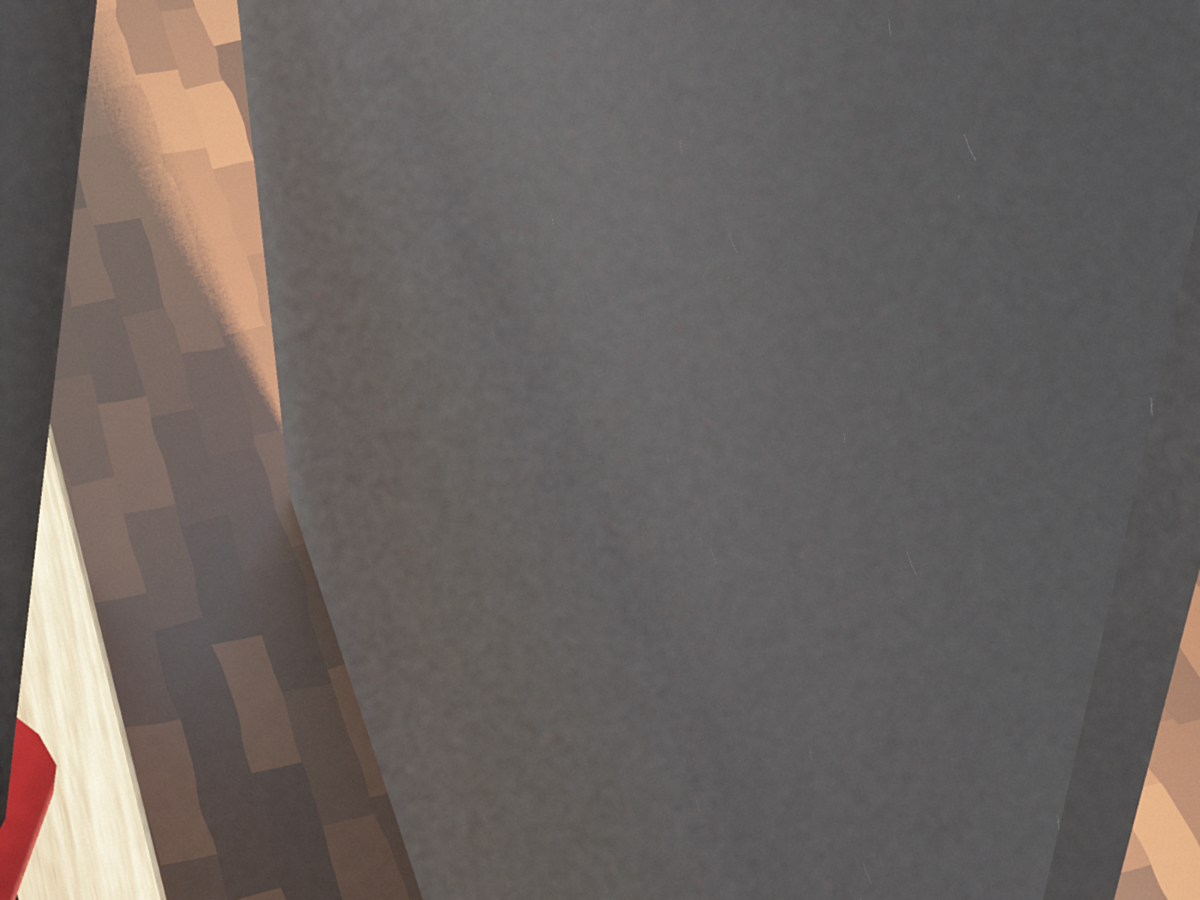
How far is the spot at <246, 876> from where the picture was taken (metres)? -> 1.745 meters.
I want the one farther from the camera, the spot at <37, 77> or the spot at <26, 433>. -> The spot at <26, 433>.
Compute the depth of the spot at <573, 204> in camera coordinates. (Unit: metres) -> 0.904 meters.
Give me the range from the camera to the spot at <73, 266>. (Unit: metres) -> 2.200 meters.
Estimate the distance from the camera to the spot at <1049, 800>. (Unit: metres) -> 0.585 meters.
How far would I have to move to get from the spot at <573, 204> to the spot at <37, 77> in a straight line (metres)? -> 0.460 meters.
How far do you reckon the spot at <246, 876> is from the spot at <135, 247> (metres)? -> 0.686 meters.
